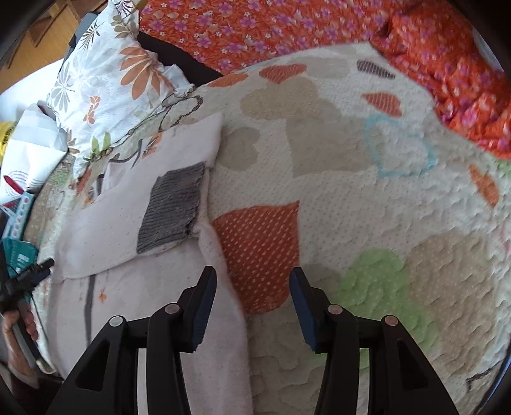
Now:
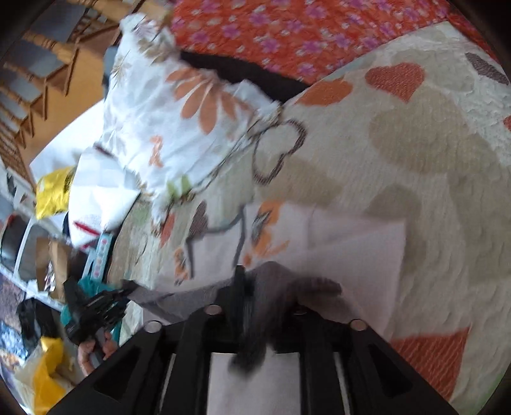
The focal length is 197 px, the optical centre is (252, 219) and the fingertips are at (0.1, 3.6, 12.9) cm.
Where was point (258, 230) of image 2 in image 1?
[148, 149]
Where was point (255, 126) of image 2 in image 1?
[169, 98]
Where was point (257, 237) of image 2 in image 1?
[147, 152]
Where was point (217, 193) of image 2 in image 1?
[129, 146]
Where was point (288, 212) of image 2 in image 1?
[166, 133]
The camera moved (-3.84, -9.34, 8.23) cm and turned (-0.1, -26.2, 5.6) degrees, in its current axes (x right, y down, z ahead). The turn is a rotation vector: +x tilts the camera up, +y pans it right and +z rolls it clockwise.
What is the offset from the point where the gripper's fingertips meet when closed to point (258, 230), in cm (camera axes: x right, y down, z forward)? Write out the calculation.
Match in image 1: (148, 149)
Lens distortion: too large to triangulate
Depth: about 21.4 cm
Right of the camera = (x - centre x) * depth / focal length = (258 - 252) * 21.4 / 197 = 0.7 cm
Down from the camera = (y - centre y) * depth / focal length = (230 - 219) * 21.4 / 197 = 1.2 cm
Offset = (right, down, depth) - fingertips = (0.7, 1.2, 21.4) - (0.1, 3.6, 12.9) = (0.6, -2.4, 8.5) cm
Between the fingers? no
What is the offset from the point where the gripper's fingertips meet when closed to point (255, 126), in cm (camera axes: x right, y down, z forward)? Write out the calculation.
Match in image 1: (169, 98)
Lens distortion: too large to triangulate
Depth: about 31.1 cm
Right of the camera: about 0.4 cm
Down from the camera: about -16.0 cm
Offset = (right, down, depth) - fingertips = (0.4, -16.0, 31.1) - (0.1, 3.6, 12.9) = (0.3, -19.6, 18.2) cm
Between the fingers? no
